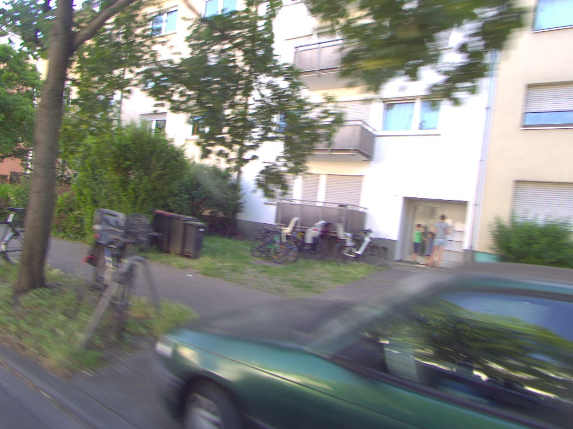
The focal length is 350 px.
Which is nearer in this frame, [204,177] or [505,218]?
[505,218]

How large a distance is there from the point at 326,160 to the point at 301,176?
6.96 meters

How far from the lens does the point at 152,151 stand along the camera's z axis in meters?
8.95

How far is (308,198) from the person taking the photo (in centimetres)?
1427

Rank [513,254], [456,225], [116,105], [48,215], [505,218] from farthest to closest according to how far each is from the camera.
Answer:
1. [456,225]
2. [505,218]
3. [513,254]
4. [116,105]
5. [48,215]

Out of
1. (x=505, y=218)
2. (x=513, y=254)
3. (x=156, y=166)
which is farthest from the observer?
(x=505, y=218)

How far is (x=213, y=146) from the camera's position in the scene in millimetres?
6747

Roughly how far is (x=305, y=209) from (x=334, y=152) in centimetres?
216

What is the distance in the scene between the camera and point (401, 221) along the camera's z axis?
12494 mm

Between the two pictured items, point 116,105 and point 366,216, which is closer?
point 116,105

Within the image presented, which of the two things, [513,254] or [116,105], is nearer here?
[116,105]

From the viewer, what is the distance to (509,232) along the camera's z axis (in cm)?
978

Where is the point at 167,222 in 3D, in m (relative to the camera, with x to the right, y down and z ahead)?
(-3.24, 0.21, 9.64)

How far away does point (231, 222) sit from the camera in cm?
1618

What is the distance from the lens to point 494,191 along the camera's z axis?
1068 cm

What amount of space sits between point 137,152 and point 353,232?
281 inches

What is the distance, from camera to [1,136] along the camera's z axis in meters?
14.7

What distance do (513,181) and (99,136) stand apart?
35.8ft

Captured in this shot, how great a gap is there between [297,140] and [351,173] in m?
6.61

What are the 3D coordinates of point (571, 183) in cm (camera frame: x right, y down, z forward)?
(792, -82, 979)

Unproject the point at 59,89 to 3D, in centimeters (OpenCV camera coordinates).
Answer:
(-300, -159, 473)

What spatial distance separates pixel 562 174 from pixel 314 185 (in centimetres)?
784

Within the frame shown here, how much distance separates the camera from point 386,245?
1243 cm
